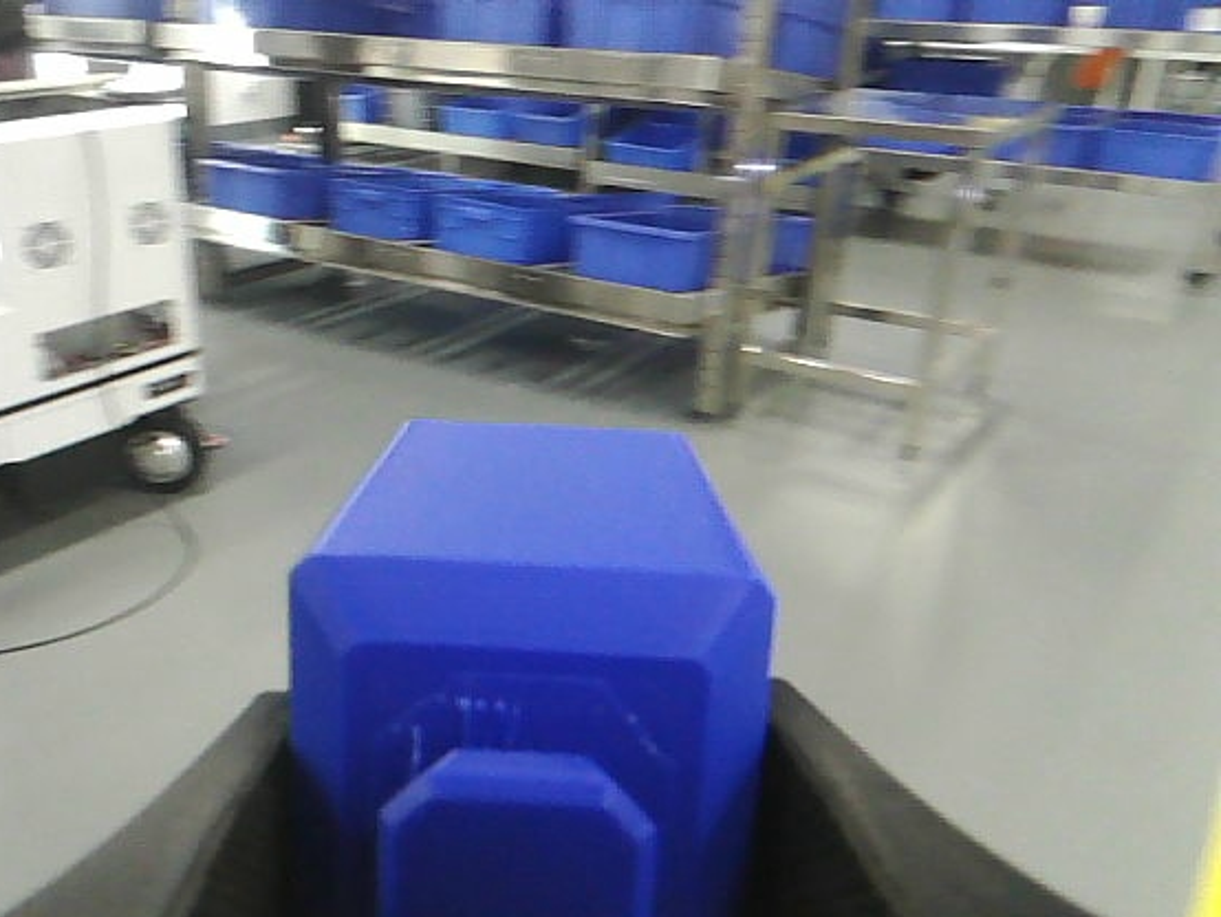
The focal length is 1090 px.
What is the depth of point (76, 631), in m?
2.012
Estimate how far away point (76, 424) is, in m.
2.265
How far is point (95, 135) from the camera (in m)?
2.108
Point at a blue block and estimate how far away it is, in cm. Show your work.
Location: (527, 664)
Endpoints: (290, 711), (768, 732)
Apparent span = sqrt((768 - 290)**2 + (732 - 711)**2) = 478 px
Real span ~ 4.8 cm
Depth = focal length * real span / apparent span = 1090 * 4.8 / 478 = 10.9 cm
